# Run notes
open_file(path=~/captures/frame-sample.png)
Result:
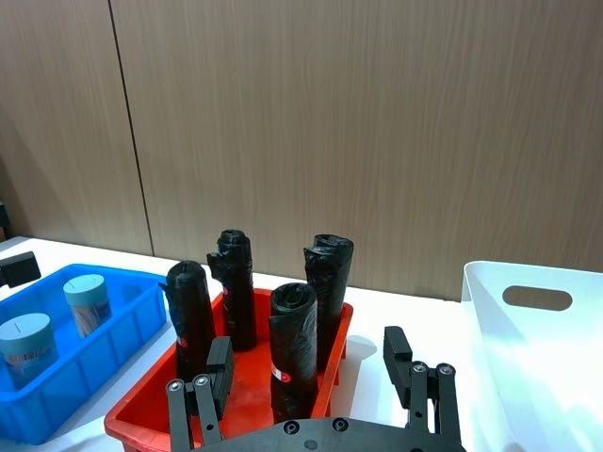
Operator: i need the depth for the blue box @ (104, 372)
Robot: About 43.6 cm.
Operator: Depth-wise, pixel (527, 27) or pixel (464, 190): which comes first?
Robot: Pixel (527, 27).
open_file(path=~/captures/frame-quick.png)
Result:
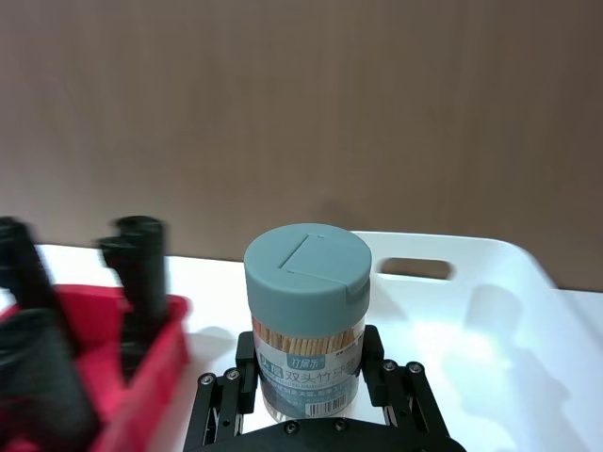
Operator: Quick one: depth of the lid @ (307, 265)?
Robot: About 12.4 cm.
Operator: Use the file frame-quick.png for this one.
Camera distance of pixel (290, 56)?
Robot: About 39.5 cm.
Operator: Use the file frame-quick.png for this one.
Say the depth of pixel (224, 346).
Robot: About 41.1 cm.
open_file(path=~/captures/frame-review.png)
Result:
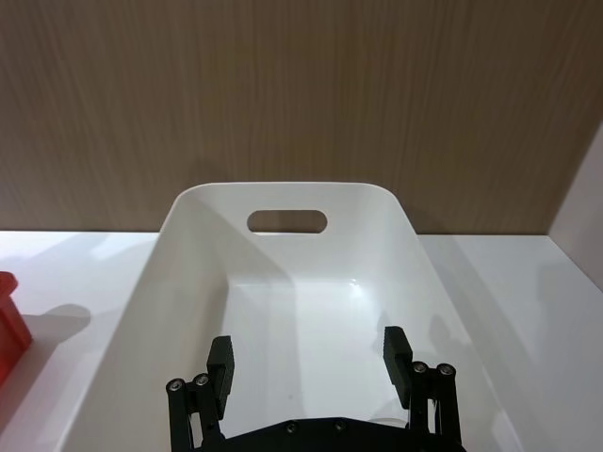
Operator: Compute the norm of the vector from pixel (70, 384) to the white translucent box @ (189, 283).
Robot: About 12.4 cm.
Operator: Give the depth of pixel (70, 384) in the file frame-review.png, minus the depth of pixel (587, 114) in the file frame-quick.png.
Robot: -7.2 cm.
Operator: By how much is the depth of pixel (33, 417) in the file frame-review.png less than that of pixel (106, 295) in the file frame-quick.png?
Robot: 9.4 cm.
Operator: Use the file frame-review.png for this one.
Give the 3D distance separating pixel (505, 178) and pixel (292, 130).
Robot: About 26.3 cm.
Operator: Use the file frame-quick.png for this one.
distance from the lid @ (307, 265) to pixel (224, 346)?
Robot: About 32.3 cm.
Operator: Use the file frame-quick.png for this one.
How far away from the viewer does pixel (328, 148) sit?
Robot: About 43.9 cm.
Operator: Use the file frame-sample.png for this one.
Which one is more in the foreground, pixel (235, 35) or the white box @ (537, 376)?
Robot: The white box @ (537, 376).
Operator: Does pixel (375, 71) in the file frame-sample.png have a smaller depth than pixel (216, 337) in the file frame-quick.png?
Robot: No.
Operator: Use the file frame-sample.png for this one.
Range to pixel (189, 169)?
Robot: About 66.7 cm.
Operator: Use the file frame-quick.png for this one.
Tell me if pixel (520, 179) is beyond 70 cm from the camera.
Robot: No.
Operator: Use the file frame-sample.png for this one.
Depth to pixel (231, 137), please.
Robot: About 62.0 cm.
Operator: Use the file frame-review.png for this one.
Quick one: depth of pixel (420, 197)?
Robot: About 45.9 cm.
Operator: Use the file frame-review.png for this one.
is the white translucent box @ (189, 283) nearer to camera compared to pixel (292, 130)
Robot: Yes.
